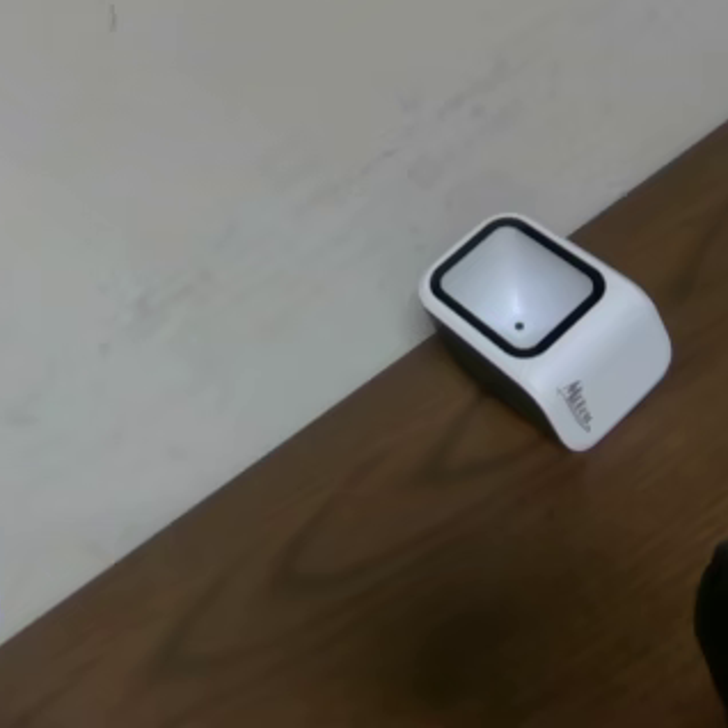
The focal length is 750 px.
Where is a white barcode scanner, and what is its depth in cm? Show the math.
Position in the image: (550, 326)
Edge pixels: (465, 241), (630, 406)
Size in pixels = sqrt((630 - 465)^2 + (406 - 241)^2) = 233 px
Real size: about 13.4 cm
Distance = focal length * real size / size in pixels = 750 * 13.4 / 233 = 43.1 cm
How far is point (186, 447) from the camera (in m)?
0.504
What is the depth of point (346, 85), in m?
0.436
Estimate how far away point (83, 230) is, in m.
0.413
